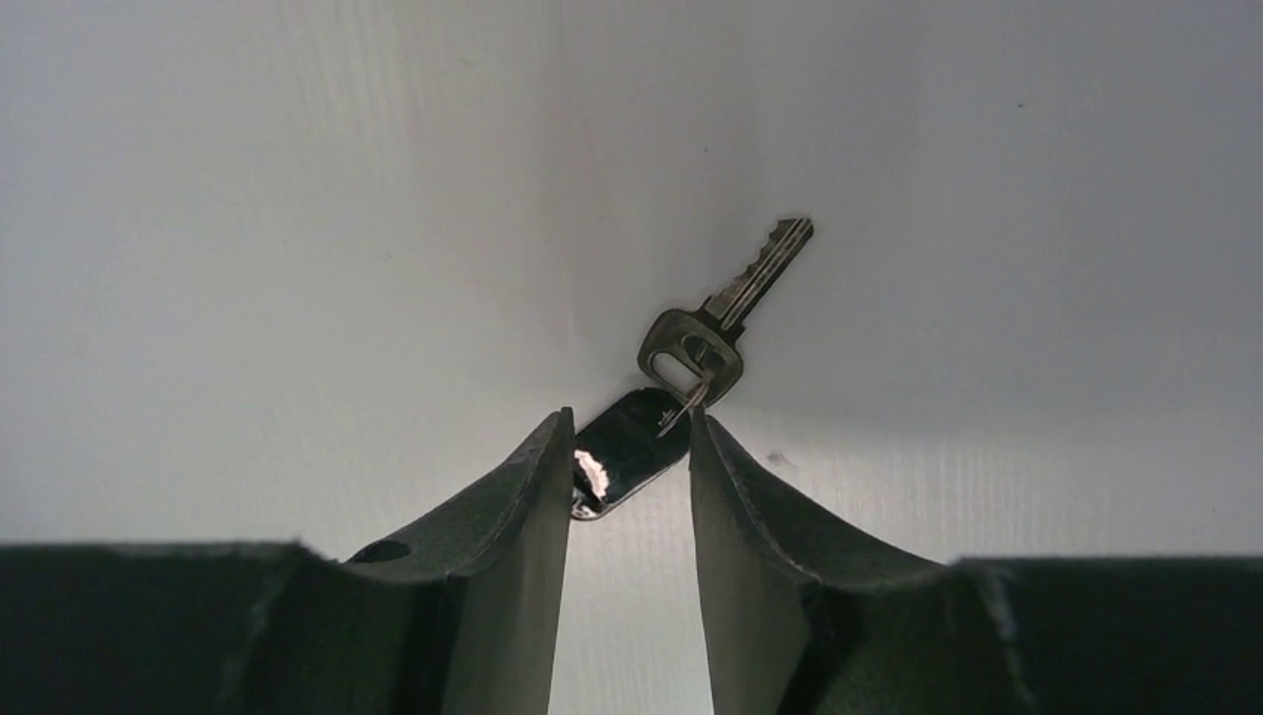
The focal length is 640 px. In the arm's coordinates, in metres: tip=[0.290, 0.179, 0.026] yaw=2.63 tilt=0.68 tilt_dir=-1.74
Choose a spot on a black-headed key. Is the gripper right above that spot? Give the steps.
Black-headed key: at (699, 337)
Spot straight below the gripper: (644, 410)
Error right in the picture ≈ 0.013 m
Error up in the picture ≈ 0.019 m
Picture right, in the arm's axes = (cos(yaw), sin(yaw)) = (cos(2.63), sin(2.63)) = (-0.872, 0.490)
Picture up, in the arm's axes = (-sin(yaw), cos(yaw)) = (-0.490, -0.872)
Move = error right × picture right + error up × picture up = 0.013 × (-0.872, 0.490) + 0.019 × (-0.490, -0.872) = (-0.021, -0.010) m
New position = tip + move = (0.290, 0.179) + (-0.021, -0.010) = (0.269, 0.169) m
Distance to move = √((-0.021)² + (-0.010)²) = 0.023 m
Lined up (within 0.02 m)? 0.023 ≥ 0.02, so no
